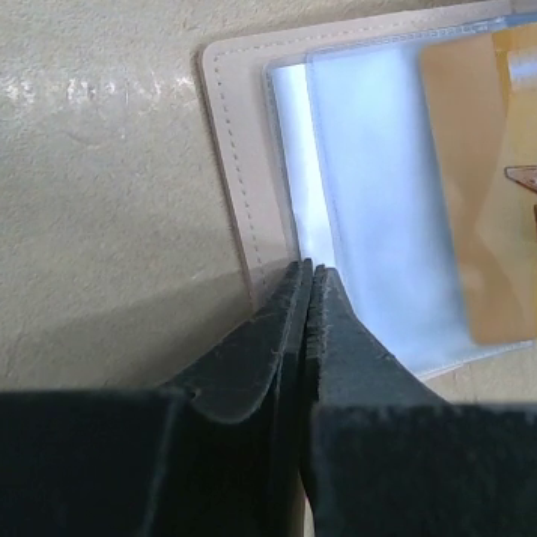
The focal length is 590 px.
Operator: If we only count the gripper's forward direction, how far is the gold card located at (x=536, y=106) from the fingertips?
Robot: roughly 31 mm
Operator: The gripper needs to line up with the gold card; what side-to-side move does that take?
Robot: right by 57 mm
